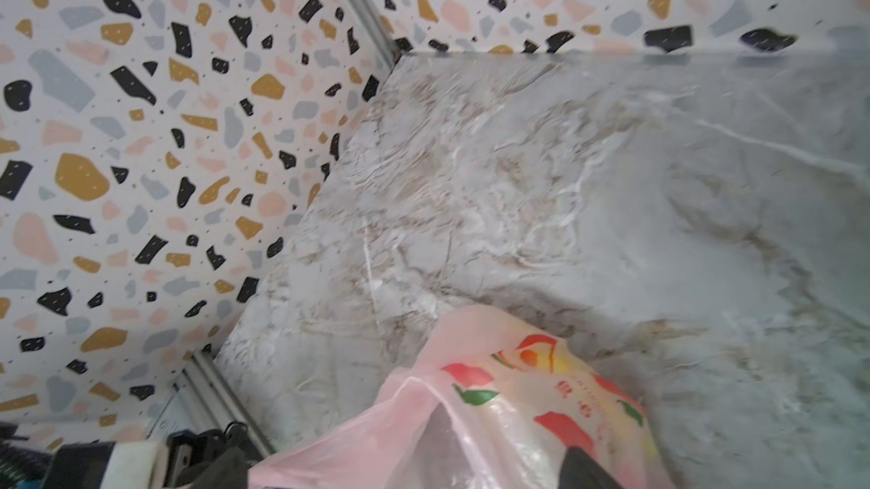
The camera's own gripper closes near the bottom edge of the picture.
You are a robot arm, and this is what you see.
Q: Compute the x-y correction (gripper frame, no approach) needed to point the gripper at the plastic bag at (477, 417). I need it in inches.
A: The sideways and vertical offset from the gripper's axis to the plastic bag at (477, 417) is 2.0 inches to the right and 4.4 inches down.
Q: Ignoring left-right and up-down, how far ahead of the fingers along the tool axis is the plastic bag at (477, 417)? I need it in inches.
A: 4.6 inches along the approach axis.
